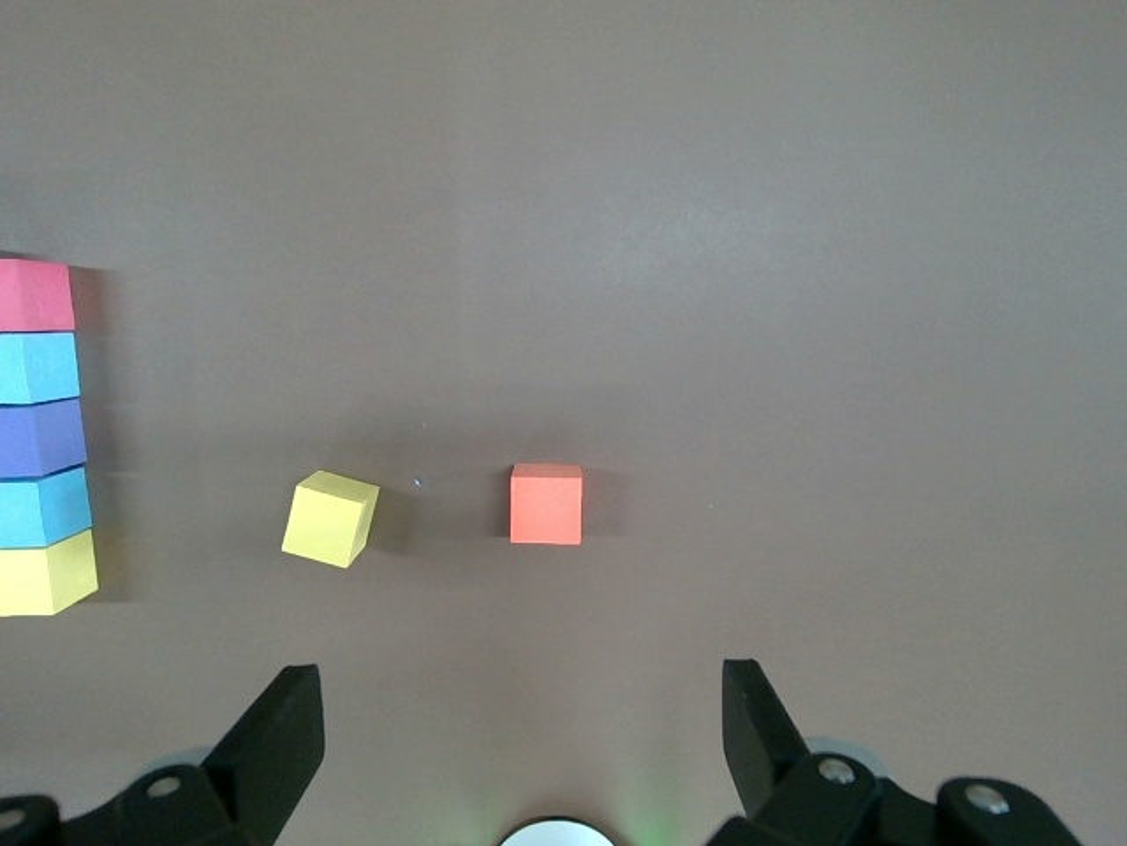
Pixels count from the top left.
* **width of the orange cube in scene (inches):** 2.4
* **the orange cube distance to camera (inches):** 23.5
